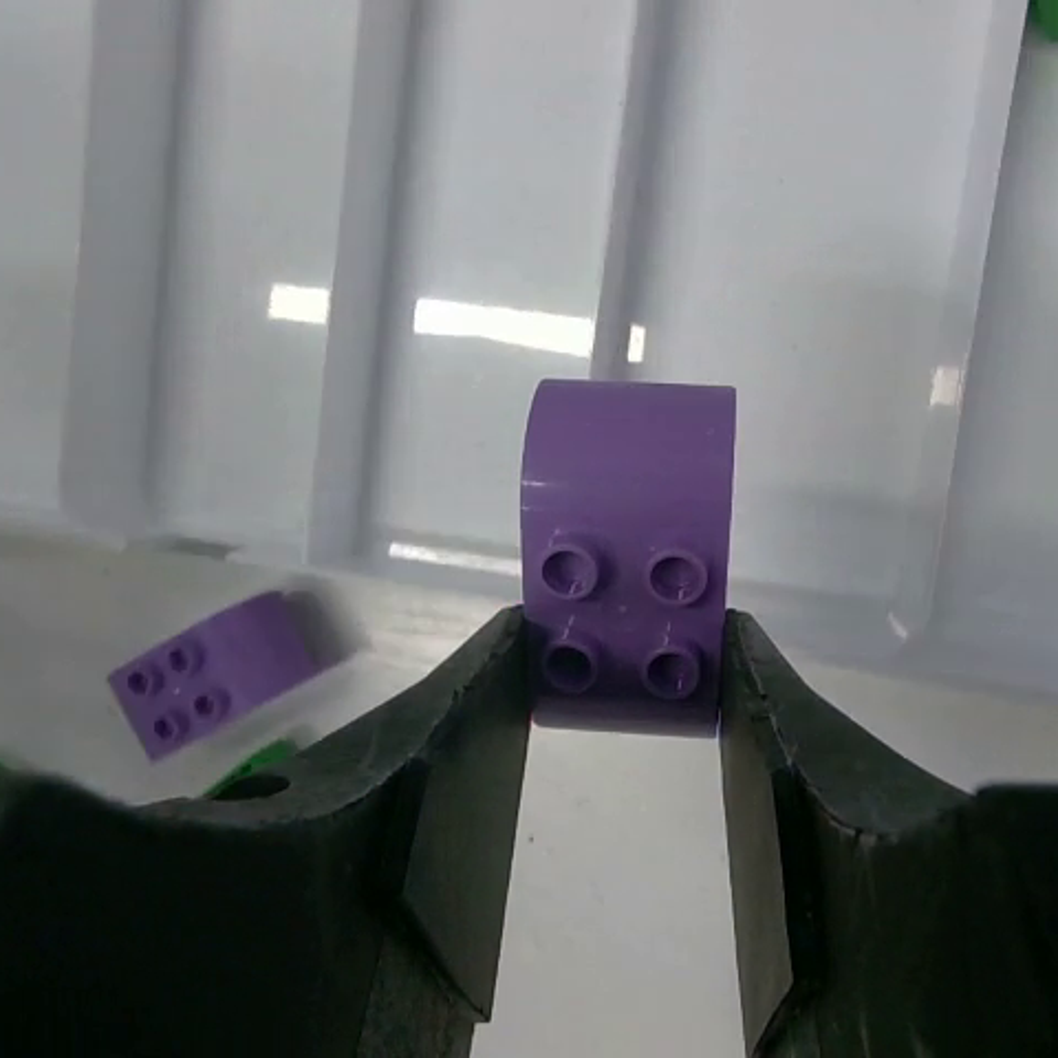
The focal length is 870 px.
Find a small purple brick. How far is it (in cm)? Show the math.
Location: (225, 666)
Edge pixels: (129, 718), (296, 628)
Span in the image = √((296 − 129)² + (718 − 628)²) = 190 px
Physical span ≈ 5.7 cm
Distance = focal length × physical span / span in the image = 870 × 5.7 / 190 = 26.1 cm
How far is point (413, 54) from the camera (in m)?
0.27
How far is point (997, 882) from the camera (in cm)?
3.4
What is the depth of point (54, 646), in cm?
31.1
